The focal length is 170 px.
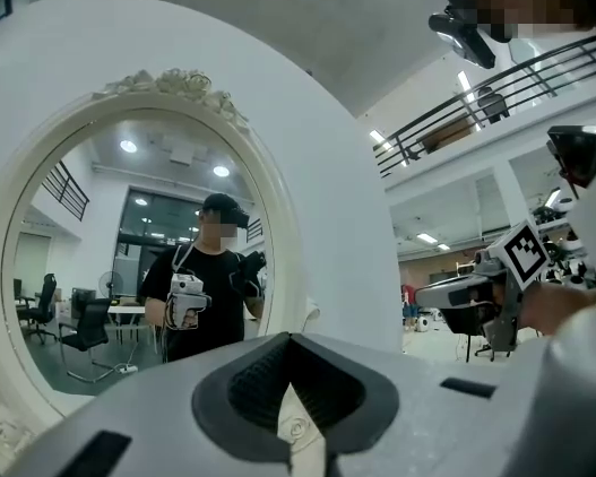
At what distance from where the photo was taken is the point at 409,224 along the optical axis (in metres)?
3.730

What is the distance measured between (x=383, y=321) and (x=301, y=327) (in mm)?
392

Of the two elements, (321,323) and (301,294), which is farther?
(321,323)

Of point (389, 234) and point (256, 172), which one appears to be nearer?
point (256, 172)

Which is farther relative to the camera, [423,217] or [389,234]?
[423,217]

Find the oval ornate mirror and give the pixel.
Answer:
[136, 269]

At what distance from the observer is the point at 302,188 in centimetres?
40.3

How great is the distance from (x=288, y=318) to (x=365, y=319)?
0.291 metres

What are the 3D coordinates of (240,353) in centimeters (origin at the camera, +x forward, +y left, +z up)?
(7.1, 2.8, -5.7)

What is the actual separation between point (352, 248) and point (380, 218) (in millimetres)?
277

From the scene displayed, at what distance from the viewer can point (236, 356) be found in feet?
0.220

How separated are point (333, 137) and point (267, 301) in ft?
1.981

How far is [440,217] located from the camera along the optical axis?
131.22 inches

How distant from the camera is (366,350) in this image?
0.247 feet

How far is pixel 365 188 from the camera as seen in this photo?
0.638 m

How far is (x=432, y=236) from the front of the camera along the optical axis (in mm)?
4170

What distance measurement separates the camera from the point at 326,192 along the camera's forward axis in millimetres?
457

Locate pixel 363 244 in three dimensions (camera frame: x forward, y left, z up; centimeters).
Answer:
(51.6, -20.4, -1.8)
